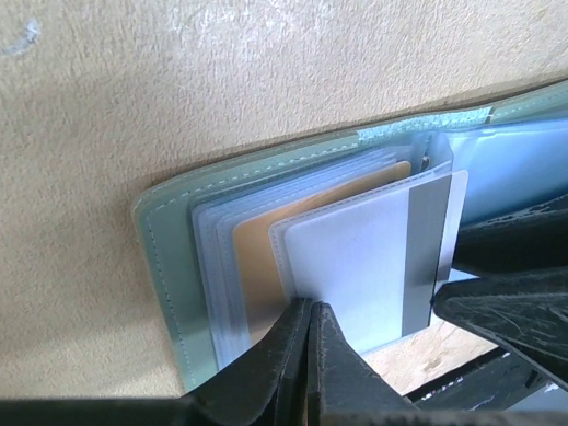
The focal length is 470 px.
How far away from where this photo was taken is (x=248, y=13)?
94mm

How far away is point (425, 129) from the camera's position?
13.0cm

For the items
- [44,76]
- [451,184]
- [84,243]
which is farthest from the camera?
[451,184]

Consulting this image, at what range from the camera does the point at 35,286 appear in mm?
114

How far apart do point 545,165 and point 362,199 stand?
0.248ft

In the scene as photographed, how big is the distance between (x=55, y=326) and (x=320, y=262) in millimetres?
71

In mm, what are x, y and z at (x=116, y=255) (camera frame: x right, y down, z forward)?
(-40, 10, 118)

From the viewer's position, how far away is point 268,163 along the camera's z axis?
0.378ft

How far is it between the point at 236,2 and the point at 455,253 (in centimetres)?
11.2

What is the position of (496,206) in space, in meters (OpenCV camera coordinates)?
(0.076, -0.002, 0.160)

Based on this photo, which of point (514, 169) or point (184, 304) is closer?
point (184, 304)

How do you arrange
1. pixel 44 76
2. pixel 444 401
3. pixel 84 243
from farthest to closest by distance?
1. pixel 444 401
2. pixel 84 243
3. pixel 44 76

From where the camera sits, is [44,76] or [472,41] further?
[472,41]

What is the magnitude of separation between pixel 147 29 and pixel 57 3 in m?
0.014

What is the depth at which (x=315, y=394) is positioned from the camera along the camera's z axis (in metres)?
0.075

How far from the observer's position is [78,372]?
0.139m

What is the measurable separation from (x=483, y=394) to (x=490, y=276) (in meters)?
0.250

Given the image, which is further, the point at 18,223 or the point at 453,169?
the point at 453,169

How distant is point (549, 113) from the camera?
0.148 meters

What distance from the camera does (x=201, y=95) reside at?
0.331ft

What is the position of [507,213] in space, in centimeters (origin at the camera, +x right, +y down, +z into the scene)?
(8.2, 0.0, 16.5)

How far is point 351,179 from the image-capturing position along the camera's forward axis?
12.4cm

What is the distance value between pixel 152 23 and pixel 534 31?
104 millimetres
